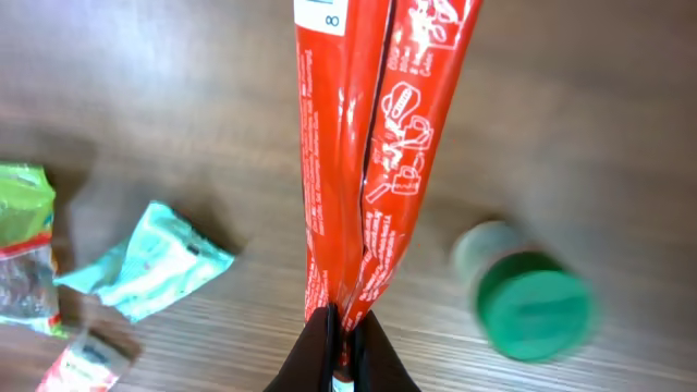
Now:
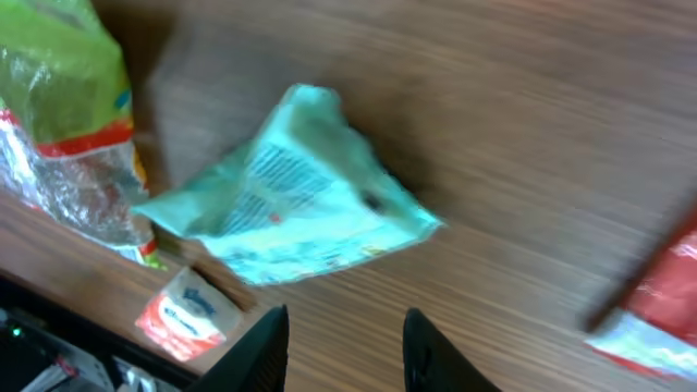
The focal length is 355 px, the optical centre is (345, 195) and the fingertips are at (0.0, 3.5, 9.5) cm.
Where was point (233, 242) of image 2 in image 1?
[123, 288]
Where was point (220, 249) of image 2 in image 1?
[114, 298]
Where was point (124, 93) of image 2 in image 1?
[49, 215]
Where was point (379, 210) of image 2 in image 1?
[200, 254]
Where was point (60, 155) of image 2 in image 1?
[2, 256]
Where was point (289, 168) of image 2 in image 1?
[151, 239]
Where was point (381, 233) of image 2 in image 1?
[204, 267]
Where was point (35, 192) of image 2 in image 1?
out of view
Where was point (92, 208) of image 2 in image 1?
[14, 293]
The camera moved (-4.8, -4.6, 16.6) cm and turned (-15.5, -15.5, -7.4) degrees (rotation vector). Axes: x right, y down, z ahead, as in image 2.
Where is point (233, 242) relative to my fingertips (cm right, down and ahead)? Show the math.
In image 1: (123, 288)
Lens distortion: small
With the camera's turn undone = (123, 288) rotated by (15.5, 15.5, 7.4) degrees = (240, 165)
Shift in y = 165 - 242 = -77 px
Pixels from centre = 165 - 195 = -30 px
Depth = (focal length · move down - pixels from centre · move ahead) / shift = (355 · (-4.6) - (-30) · 16.6) / (-77) = (-1633 - (-498)) / (-77) = -1135 / (-77) = 14.7 cm
Right of the camera = (x - centre x) · depth / focal length = (233 - 345) · 14.7 / 355 = -4.6 cm
Down from the camera = (y - centre y) · depth / focal length = (242 - 195) · 14.7 / 355 = 1.9 cm
Offset = (right, down, depth) - fingertips = (-4.6, 1.9, 14.7) - (0.0, 3.5, 9.5) = (-4.6, -1.6, 5.2) cm
Between the fingers? no
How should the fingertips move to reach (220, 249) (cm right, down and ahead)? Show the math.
In image 1: (114, 298)
Lens distortion: small
With the camera's turn undone = (114, 298) rotated by (15.5, 15.5, 7.4) degrees = (233, 173)
Shift in y = 173 - 249 = -76 px
Pixels from centre = 173 - 195 = -22 px
Depth = (focal length · move down - pixels from centre · move ahead) / shift = (355 · (-4.6) - (-22) · 16.6) / (-76) = (-1633 - (-365.2)) / (-76) = -1267.8 / (-76) = 16.7 cm
Right of the camera = (x - centre x) · depth / focal length = (220 - 345) · 16.7 / 355 = -5.9 cm
Down from the camera = (y - centre y) · depth / focal length = (249 - 195) · 16.7 / 355 = 2.5 cm
Offset = (right, down, depth) - fingertips = (-5.9, 2.5, 16.7) - (0.0, 3.5, 9.5) = (-5.9, -1.0, 7.2) cm
Between the fingers? no
